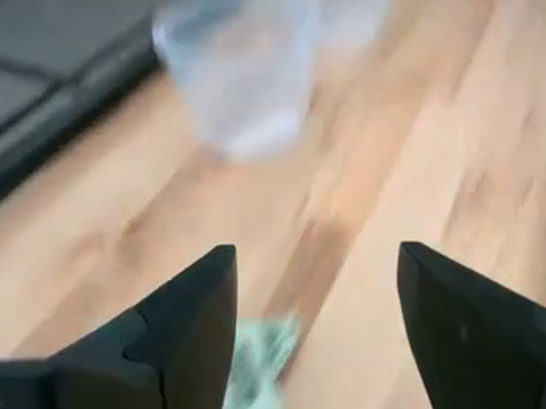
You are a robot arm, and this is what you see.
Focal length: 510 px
Given the gripper's current pointing direction, how far ahead of the fingertips is the bins near 238,76?
about 7.8 in
From the camera's perspective on the wrist, up or down to point at the bins near 238,76?
up
quick check: the bins near 238,76 left or right of the tool tip
left
